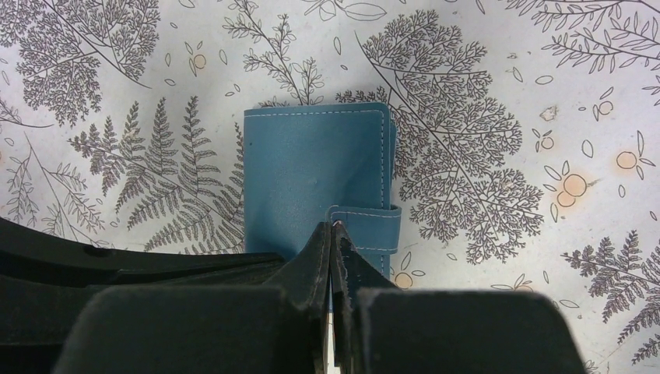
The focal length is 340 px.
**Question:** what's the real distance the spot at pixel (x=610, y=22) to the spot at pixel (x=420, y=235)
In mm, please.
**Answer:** 129 mm or so.

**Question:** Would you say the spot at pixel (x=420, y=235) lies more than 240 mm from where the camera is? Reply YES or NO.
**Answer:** NO

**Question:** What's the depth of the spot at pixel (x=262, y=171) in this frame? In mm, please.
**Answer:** It's 171 mm away.

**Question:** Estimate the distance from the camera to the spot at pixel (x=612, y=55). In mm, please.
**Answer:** 151 mm, roughly.

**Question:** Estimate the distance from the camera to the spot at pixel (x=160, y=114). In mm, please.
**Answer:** It's 192 mm away.

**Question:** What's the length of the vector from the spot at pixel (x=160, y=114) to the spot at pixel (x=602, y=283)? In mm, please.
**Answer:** Roughly 250 mm in a straight line.

